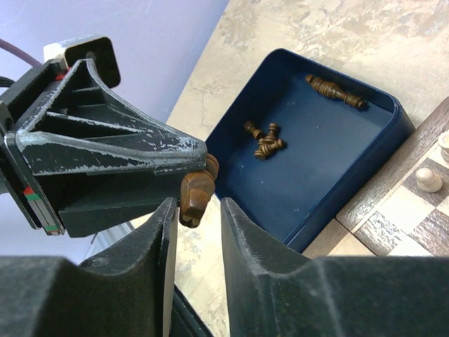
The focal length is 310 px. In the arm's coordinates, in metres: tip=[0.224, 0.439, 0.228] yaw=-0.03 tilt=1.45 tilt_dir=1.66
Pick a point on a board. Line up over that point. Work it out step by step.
Board: at (406, 221)
Going straight down, the gripper lands at: (364, 266)
Gap right in the picture ≈ 0.049 m
Gap up in the picture ≈ 0.025 m
Picture right, in the arm's axes = (cos(yaw), sin(yaw)) = (cos(-0.03), sin(-0.03)) = (1.000, -0.030)
Picture up, in the arm's axes = (-sin(yaw), cos(yaw)) = (0.030, 1.000)
Move = gap right × picture right + gap up × picture up = 0.049 × (1.000, -0.030) + 0.025 × (0.030, 1.000) = (0.050, 0.024) m
New position = tip + move = (0.224, 0.439) + (0.050, 0.024) = (0.274, 0.463) m
Length of the move = √(0.050² + 0.024²) = 0.055 m
Lined up before moving (within 0.02 m)? 0.055 ≥ 0.02, so no
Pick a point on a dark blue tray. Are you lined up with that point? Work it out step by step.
Dark blue tray: at (290, 189)
Going straight down, the gripper lands at: (364, 266)
Gap right in the picture ≈ -0.059 m
Gap up in the picture ≈ 0.098 m
Picture right, in the arm's axes = (cos(yaw), sin(yaw)) = (cos(-0.03), sin(-0.03)) = (1.000, -0.030)
Picture up, in the arm's axes = (-sin(yaw), cos(yaw)) = (0.030, 1.000)
Move = gap right × picture right + gap up × picture up = -0.059 × (1.000, -0.030) + 0.098 × (0.030, 1.000) = (-0.056, 0.100) m
New position = tip + move = (0.224, 0.439) + (-0.056, 0.100) = (0.168, 0.539) m
Length of the move = √((-0.056)² + 0.100²) = 0.115 m
Lined up (within 0.02 m)? 0.115 ≥ 0.02, so no
